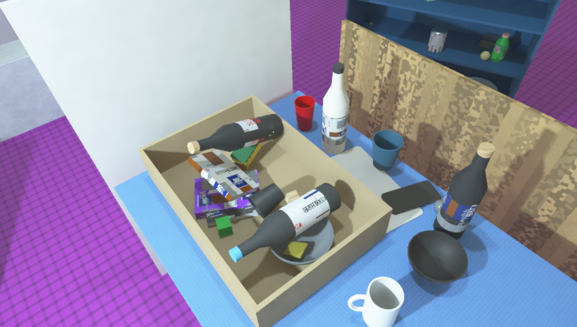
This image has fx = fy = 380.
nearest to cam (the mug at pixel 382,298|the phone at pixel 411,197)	the mug
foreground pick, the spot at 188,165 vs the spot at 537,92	the spot at 188,165
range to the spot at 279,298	77.9 cm
